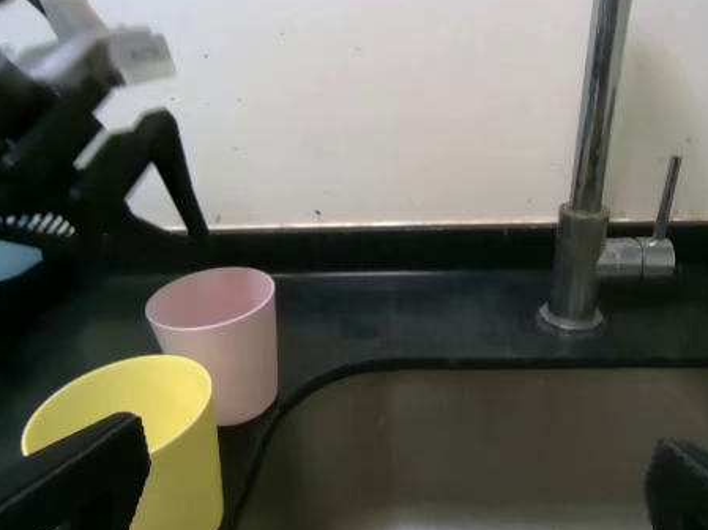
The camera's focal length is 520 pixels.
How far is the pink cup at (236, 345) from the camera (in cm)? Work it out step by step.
Actual size ≈ 6.5 cm
Opposite edges: (163, 349), (276, 344)
Size in the image = √((276 - 163)² + (349 - 344)²) = 113 px
Distance = focal length · actual size / size in the image = 520 · 6.5 / 113 = 29.9 cm
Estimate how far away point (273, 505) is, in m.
0.305
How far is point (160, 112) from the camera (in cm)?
25.7
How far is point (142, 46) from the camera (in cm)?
29.2
